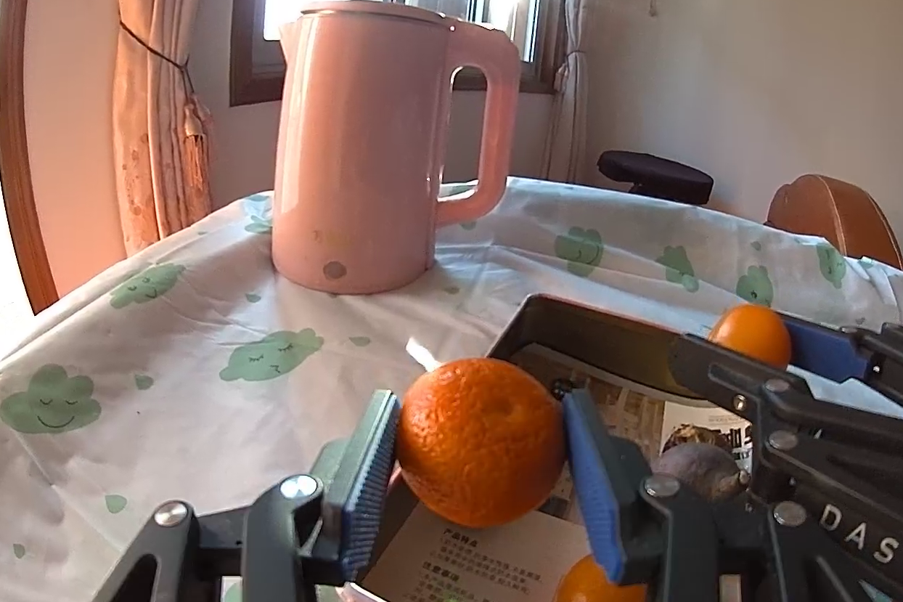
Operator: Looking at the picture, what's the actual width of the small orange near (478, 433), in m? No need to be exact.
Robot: It's about 0.04 metres across.
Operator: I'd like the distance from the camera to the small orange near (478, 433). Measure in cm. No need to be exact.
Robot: Somewhere near 10 centimetres.
